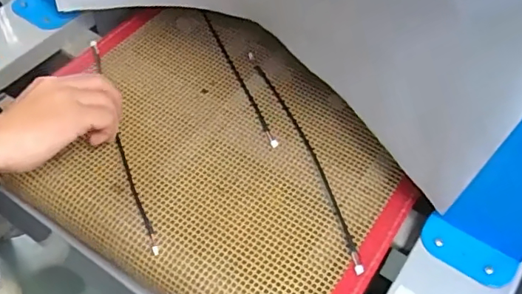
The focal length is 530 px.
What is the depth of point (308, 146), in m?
0.518
